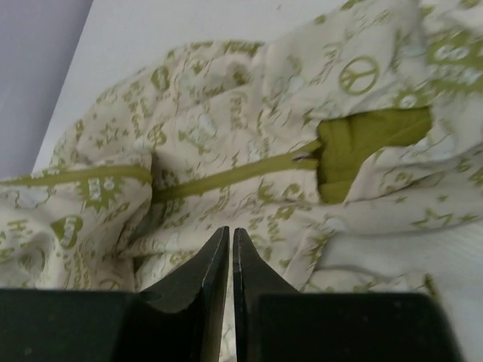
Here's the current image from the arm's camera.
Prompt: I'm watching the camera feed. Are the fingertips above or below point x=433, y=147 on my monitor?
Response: below

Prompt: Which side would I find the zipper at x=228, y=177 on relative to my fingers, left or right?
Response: left

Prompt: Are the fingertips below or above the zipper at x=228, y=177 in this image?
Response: below

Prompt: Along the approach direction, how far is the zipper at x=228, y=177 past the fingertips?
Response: about 0.137 m

